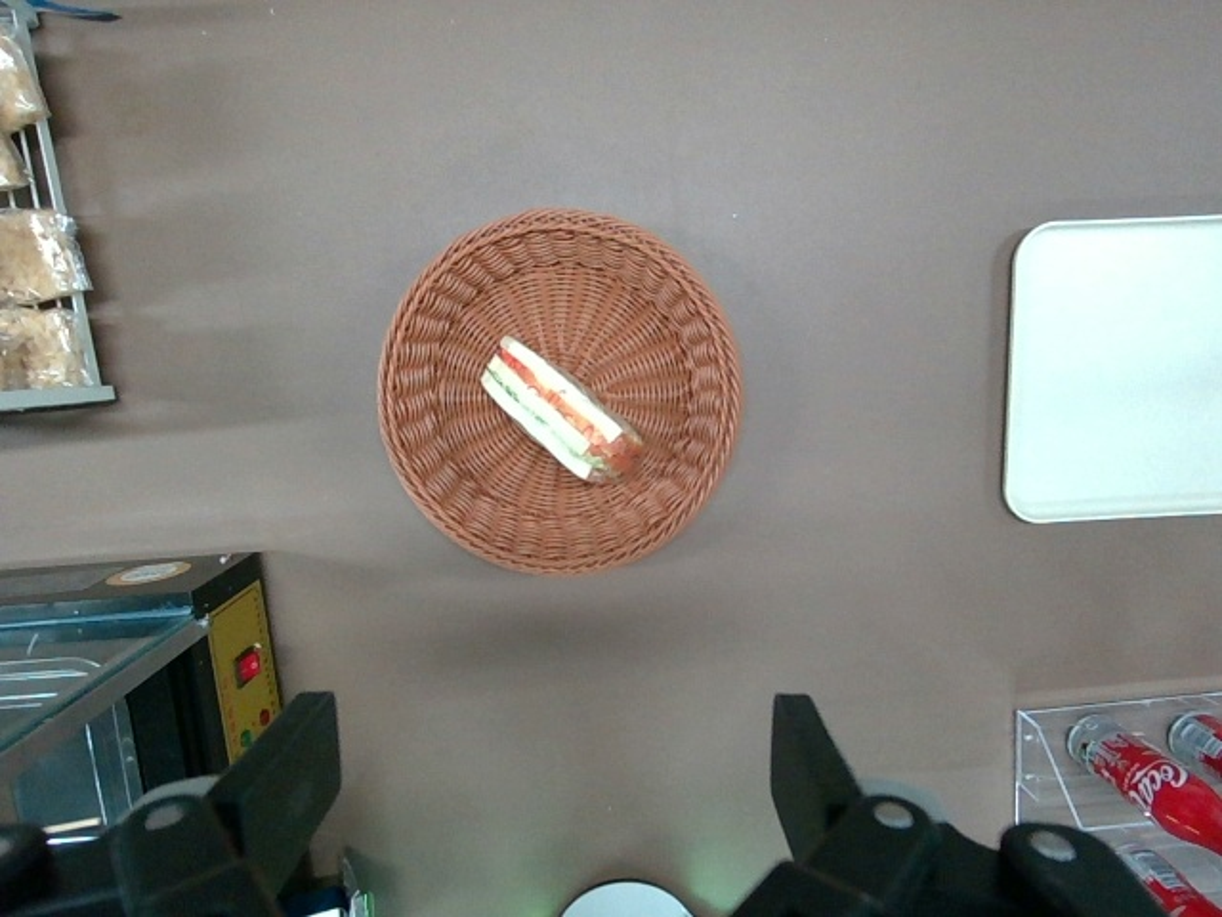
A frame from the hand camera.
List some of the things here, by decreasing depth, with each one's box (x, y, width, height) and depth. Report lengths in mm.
white rectangular tray: [1004, 216, 218, 307], 658 mm
round wicker basket: [378, 210, 363, 365], 622 mm
red Coca-Cola bottle: [1067, 714, 155, 140], 600 mm
gray metal rack: [0, 8, 116, 405], 589 mm
packaged bread: [0, 306, 94, 84], 584 mm
wrapped sandwich: [481, 336, 162, 147], 535 mm
black toaster oven: [0, 554, 281, 288], 475 mm

